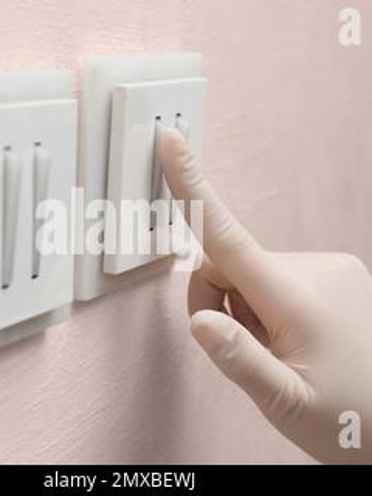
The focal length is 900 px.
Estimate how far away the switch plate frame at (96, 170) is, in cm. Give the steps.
Edge pixels: (106, 55), (99, 295)
True span ≈ 11.9 cm
Span in pixels = √((106 - 99)² + (295 - 55)²) = 240 px
Depth = focal length · true span / span in pixels = 900 · 11.9 / 240 = 44.6 cm
